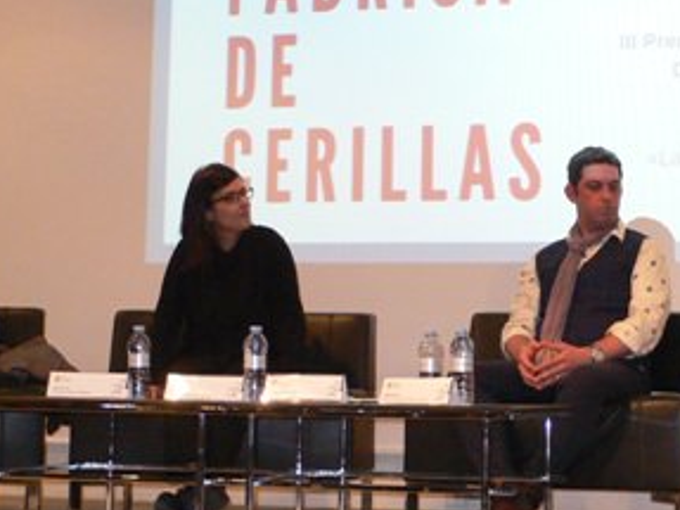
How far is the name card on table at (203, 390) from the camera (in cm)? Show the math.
Edges: (163, 388), (243, 390)
Actual size: about 17.1 cm
Size in the image = sqrt((243 - 163)^2 + (390 - 388)^2) = 80 px
Focal length: about 1650 px
Distance from the camera = focal length * actual size / size in the image = 1650 * 17.1 / 80 = 352.7 cm
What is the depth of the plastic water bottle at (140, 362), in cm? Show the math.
Edges: (138, 325), (139, 398)
Actual size: about 16.4 cm
Size in the image = sqrt((139 - 138)^2 + (398 - 325)^2) = 73 px
Distance from the camera = focal length * actual size / size in the image = 1650 * 16.4 / 73 = 370.7 cm
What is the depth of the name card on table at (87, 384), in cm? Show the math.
Edges: (46, 385), (128, 387)
Actual size: about 17.6 cm
Size in the image = sqrt((128 - 46)^2 + (387 - 385)^2) = 82 px
Distance from the camera = focal length * actual size / size in the image = 1650 * 17.6 / 82 = 354.1 cm
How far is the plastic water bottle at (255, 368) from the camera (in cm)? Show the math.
Edges: (256, 325), (254, 402)
Actual size: about 16.8 cm
Size in the image = sqrt((256 - 254)^2 + (402 - 325)^2) = 77 px
Distance from the camera = focal length * actual size / size in the image = 1650 * 16.8 / 77 = 360.0 cm
